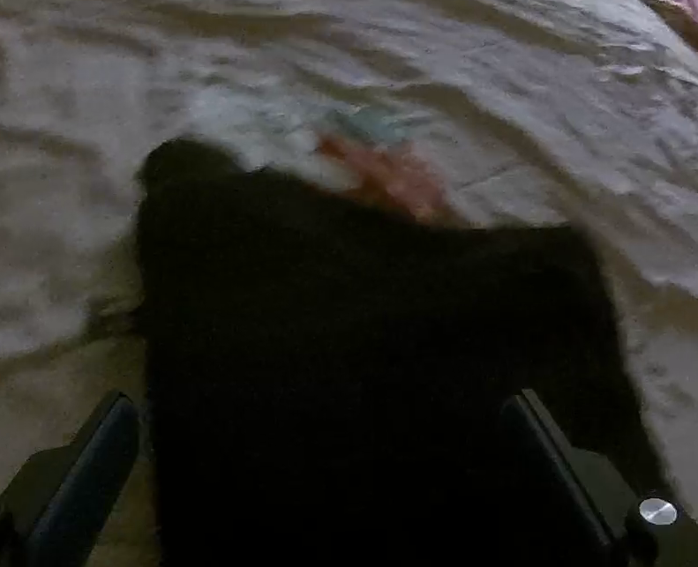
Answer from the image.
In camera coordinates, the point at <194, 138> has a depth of 27.5cm.
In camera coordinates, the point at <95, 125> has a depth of 25.5cm.
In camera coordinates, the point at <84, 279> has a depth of 20.9cm.
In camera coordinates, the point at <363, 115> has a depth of 32.1cm.
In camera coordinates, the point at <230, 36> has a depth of 33.2cm.
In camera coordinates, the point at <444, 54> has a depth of 38.8cm.
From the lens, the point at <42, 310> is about 19.6cm away.
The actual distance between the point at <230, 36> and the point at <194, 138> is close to 10.6cm.
